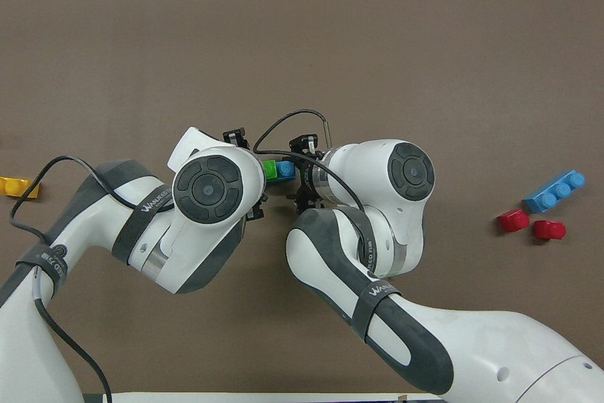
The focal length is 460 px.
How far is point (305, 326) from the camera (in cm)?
82.4
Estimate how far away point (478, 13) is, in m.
0.888
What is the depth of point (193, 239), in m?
0.473
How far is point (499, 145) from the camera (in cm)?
86.0
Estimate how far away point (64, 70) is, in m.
0.880
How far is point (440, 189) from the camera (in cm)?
85.0
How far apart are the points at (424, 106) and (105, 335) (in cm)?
72.1
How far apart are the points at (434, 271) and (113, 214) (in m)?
0.585
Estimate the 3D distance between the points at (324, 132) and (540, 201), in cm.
40.5
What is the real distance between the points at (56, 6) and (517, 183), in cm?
94.9
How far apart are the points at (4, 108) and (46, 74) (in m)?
0.102
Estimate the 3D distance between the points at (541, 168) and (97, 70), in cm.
86.4
